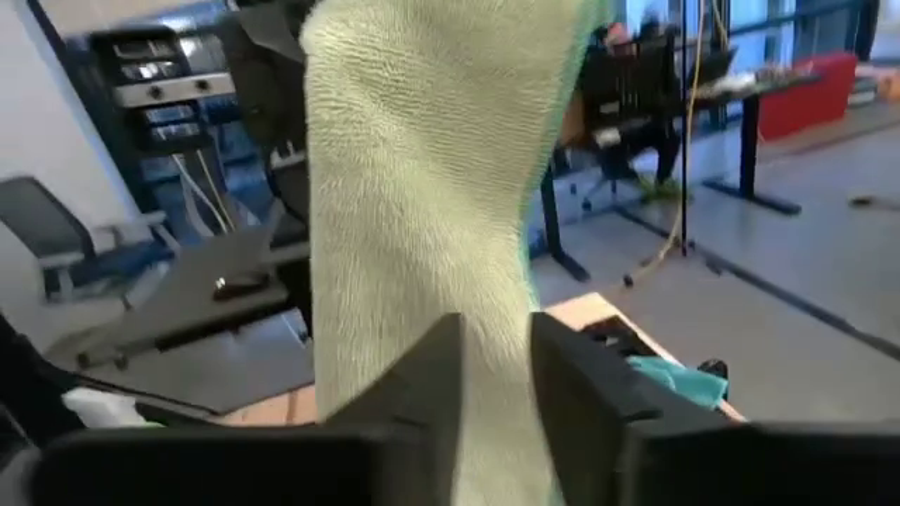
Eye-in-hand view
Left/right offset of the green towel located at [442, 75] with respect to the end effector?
0.6 inches left
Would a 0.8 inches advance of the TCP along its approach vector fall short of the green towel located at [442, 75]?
Yes
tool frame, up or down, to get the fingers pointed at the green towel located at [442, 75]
Up
